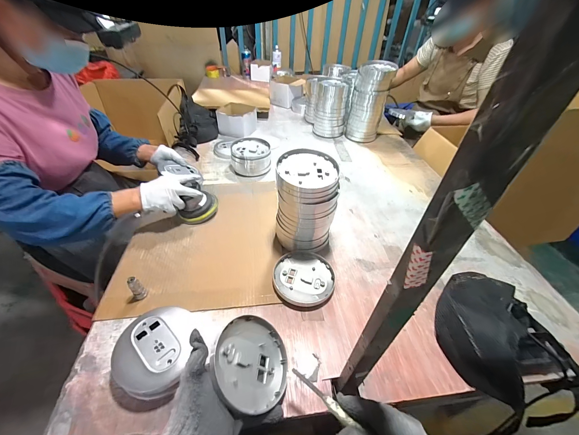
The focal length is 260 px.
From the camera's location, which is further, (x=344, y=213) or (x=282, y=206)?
(x=344, y=213)

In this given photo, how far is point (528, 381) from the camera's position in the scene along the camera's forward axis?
0.467 meters

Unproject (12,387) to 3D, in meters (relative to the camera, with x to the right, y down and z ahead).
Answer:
(-1.054, 0.646, 0.979)

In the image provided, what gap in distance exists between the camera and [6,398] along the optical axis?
955mm

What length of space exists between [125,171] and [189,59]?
3.727 feet

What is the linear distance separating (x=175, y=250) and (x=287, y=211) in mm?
295

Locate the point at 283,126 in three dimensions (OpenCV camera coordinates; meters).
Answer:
(-0.029, -0.411, 1.163)

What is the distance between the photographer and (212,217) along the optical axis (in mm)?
721

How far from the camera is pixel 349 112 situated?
3.437 feet

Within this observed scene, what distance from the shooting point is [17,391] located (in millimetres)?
987

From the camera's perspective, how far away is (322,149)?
103.9 centimetres

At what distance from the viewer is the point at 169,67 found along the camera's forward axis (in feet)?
5.472

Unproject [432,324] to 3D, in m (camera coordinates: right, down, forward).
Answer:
(0.283, 0.211, 0.508)

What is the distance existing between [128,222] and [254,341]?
53.4cm

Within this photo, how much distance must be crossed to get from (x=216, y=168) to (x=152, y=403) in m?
0.675

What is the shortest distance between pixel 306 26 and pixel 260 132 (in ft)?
3.262

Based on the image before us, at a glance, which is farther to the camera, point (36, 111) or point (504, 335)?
point (36, 111)

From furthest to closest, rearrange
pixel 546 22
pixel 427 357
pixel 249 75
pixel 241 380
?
pixel 249 75 > pixel 427 357 > pixel 241 380 > pixel 546 22

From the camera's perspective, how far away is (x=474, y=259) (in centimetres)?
64.8

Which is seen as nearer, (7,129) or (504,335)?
(504,335)

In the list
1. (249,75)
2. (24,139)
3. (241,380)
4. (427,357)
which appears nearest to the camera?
(241,380)

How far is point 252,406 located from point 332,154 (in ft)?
2.783

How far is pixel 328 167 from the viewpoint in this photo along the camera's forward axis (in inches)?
22.45
